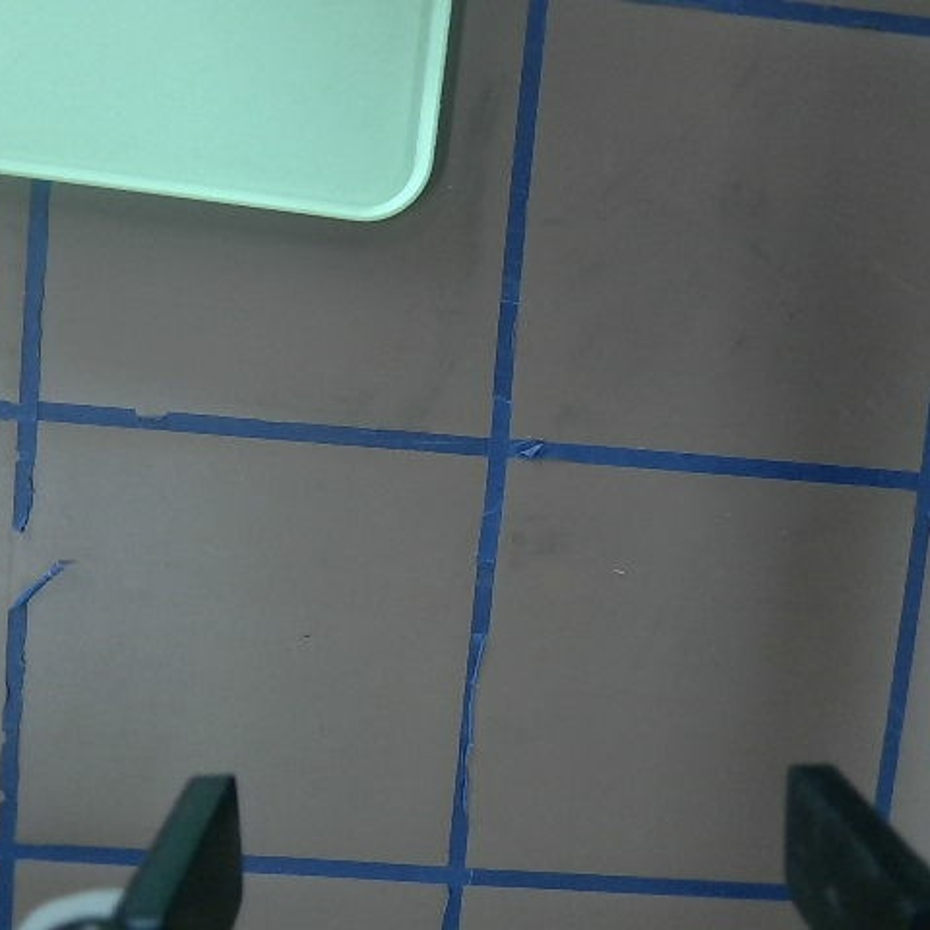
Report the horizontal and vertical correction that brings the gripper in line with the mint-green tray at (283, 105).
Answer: left 9.3 cm, up 20.8 cm
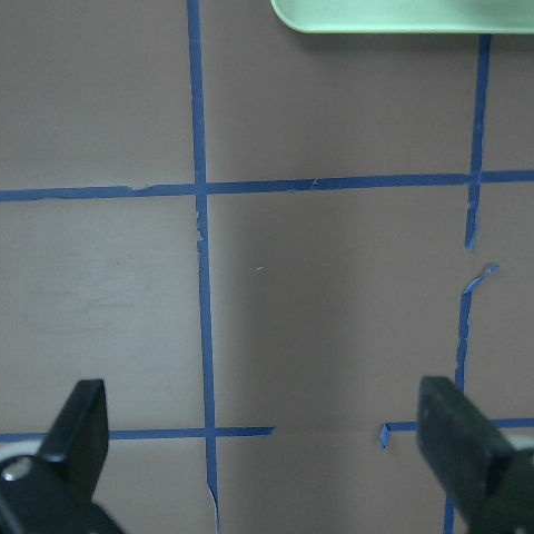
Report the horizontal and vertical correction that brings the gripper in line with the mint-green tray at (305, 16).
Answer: right 4.8 cm, up 18.2 cm
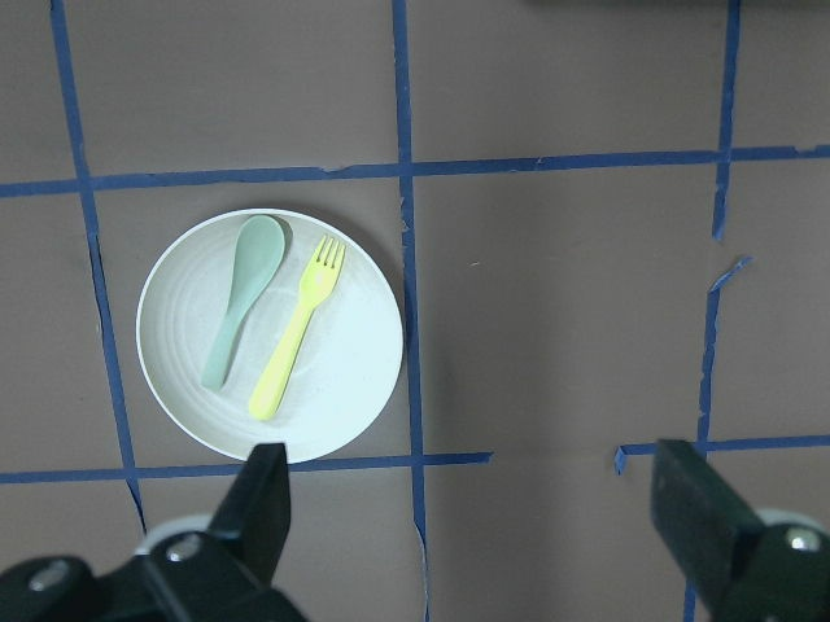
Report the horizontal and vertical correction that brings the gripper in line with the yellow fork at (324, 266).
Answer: left 9.5 cm, up 0.8 cm
